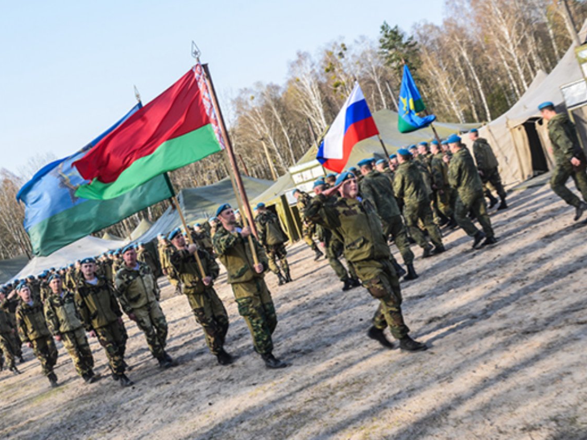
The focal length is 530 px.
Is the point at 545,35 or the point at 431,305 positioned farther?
the point at 545,35

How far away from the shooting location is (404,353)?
5.53 metres

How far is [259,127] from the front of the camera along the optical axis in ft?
182

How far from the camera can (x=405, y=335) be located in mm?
5425

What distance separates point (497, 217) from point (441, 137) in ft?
48.2

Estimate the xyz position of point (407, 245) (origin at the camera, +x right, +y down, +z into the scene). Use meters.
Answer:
(1.84, 0.41, 8.46)

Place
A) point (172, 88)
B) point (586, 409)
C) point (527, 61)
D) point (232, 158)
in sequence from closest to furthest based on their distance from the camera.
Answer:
point (586, 409) → point (172, 88) → point (232, 158) → point (527, 61)

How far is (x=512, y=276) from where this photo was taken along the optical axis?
22.9ft

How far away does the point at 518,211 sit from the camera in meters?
11.7

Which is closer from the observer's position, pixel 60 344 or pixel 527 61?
pixel 60 344

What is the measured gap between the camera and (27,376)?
1267cm

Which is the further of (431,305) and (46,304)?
(46,304)

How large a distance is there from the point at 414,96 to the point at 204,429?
10.2 metres

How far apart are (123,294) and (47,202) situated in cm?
293

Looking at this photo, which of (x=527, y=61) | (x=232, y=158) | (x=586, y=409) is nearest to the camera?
(x=586, y=409)

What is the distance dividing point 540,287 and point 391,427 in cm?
315

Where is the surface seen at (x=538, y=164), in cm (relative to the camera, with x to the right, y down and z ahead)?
(799, -180, 1713)

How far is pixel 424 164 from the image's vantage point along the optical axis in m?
11.7

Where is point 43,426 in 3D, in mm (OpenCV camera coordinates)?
(-3571, 2952, 7491)

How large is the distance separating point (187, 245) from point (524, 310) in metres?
4.84

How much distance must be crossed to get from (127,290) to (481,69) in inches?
2304

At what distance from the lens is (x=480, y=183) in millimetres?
9172

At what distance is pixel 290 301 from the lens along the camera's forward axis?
411 inches
